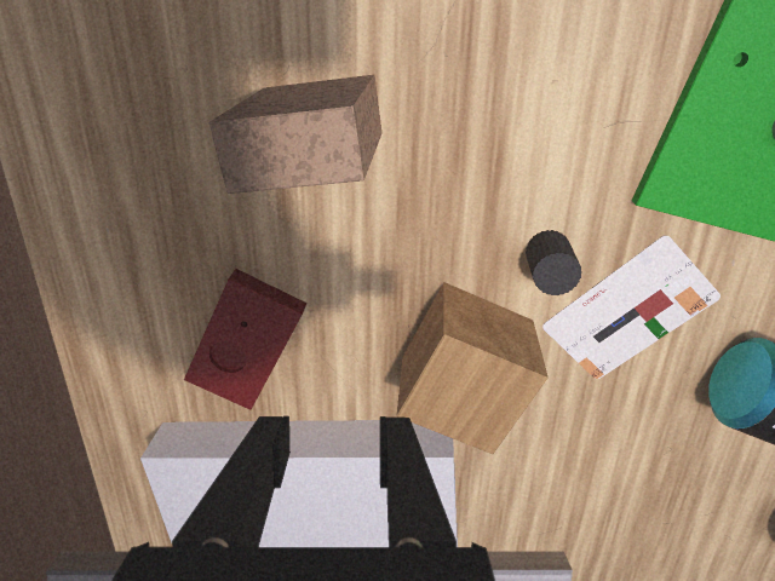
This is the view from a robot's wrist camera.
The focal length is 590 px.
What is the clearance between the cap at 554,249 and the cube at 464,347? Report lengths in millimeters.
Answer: 30
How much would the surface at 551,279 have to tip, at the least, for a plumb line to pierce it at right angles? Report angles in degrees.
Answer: 0
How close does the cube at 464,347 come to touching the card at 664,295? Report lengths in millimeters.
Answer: 7
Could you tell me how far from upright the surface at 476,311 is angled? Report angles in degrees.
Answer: 0
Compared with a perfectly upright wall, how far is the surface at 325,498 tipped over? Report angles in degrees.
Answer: 90
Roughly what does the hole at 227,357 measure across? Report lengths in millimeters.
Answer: 24
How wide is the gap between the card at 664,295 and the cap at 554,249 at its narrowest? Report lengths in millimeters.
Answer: 23
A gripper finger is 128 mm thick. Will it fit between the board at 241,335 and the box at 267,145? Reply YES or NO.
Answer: NO
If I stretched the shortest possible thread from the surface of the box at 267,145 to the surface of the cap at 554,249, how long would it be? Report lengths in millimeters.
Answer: 100
